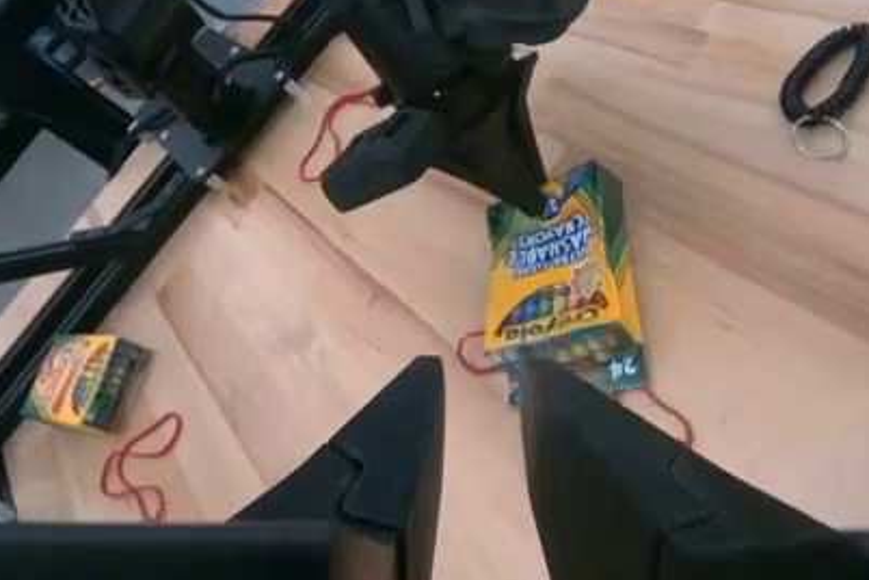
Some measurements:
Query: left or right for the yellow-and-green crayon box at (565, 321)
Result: Right.
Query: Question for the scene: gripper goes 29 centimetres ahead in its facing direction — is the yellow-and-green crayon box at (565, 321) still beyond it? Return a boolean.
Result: False
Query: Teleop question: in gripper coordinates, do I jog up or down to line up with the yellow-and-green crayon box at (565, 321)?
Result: Down.
